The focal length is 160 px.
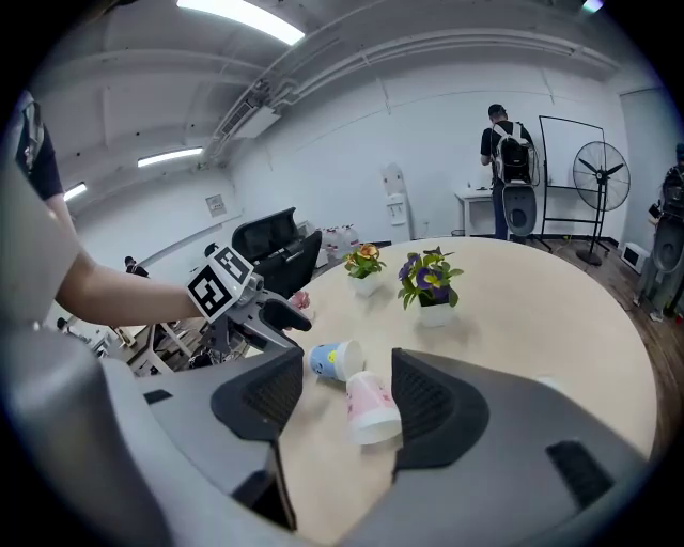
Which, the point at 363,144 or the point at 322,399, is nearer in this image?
the point at 322,399

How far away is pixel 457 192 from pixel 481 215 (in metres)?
0.48

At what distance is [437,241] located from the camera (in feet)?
2.07

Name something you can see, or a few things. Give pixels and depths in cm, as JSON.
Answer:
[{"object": "blue cup", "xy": [336, 358], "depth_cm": 23.3}, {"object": "pink cup", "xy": [371, 404], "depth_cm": 15.7}]

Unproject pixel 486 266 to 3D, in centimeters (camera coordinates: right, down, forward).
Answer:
(41.9, -1.5, 39.5)

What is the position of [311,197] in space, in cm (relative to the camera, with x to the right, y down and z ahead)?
(-66.4, -141.2, 287.4)

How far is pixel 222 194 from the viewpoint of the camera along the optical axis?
347.0 centimetres

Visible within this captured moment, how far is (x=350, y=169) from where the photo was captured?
2343 millimetres

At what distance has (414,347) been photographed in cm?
27.4

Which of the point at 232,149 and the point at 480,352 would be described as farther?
the point at 232,149

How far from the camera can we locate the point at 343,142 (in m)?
2.16

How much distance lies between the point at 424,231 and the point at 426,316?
2418mm

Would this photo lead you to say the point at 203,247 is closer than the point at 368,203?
No

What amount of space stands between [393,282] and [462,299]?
19.8 centimetres

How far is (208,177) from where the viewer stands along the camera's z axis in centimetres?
308.0

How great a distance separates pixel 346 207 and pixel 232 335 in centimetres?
276.8

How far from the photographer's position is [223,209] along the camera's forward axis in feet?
11.63

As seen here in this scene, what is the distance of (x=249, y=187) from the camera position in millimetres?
3457
